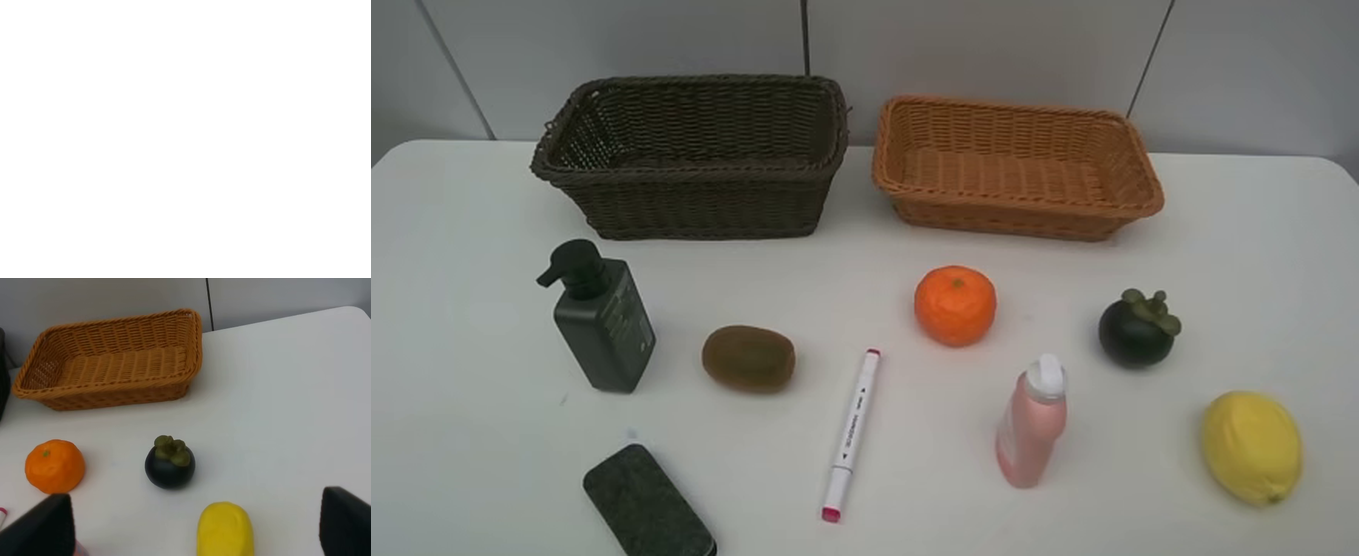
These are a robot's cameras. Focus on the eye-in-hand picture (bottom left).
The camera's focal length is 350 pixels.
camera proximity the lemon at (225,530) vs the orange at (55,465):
the lemon
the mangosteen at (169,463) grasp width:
59 mm
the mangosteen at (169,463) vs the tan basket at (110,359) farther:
the tan basket
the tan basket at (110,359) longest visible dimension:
291 mm
